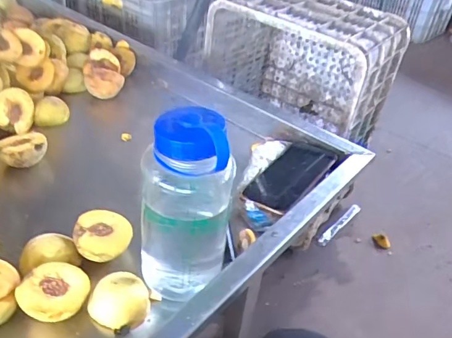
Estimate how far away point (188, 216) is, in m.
0.42
